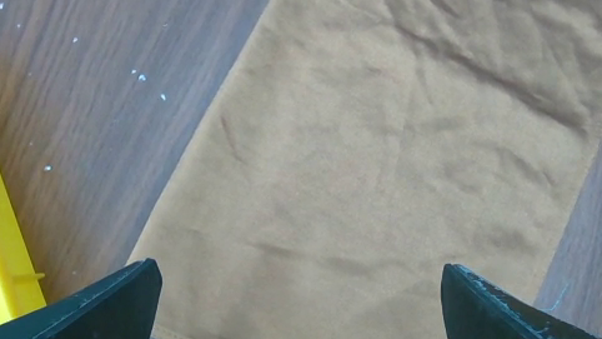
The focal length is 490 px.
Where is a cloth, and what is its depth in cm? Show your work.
Location: (405, 121)
Edge pixels: (247, 42), (579, 187)
Size in the image = sqrt((579 - 247)^2 + (187 - 42)^2) = 362 px
True size ≈ 24.0 cm
Depth = focal length * true size / size in the image = 490 * 24.0 / 362 = 32.5 cm
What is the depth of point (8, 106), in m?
0.31
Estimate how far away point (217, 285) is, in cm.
30.1
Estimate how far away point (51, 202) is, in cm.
30.3
